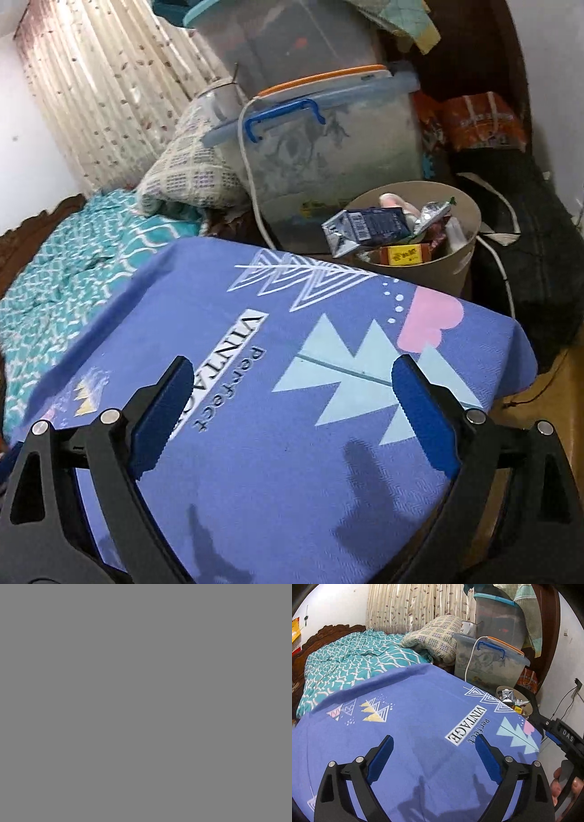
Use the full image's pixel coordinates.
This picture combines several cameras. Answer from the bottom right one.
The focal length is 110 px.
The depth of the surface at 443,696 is 0.378 m.
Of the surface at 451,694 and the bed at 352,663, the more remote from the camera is the bed at 352,663.
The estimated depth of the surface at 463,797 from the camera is 0.149 m.
